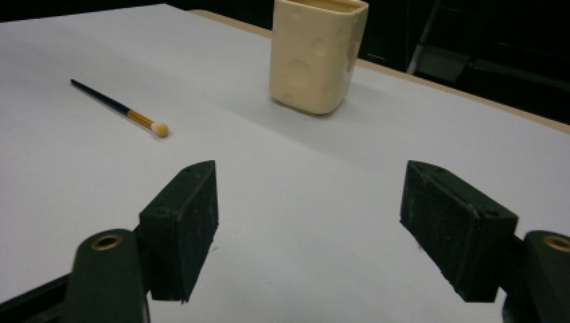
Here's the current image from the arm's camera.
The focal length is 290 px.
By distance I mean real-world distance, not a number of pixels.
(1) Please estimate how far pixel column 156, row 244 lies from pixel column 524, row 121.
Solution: About 459 mm.
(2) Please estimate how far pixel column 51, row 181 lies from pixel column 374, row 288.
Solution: About 241 mm.
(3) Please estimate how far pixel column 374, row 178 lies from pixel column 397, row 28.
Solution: About 1929 mm.
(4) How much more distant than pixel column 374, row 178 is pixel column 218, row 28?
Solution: About 283 mm.
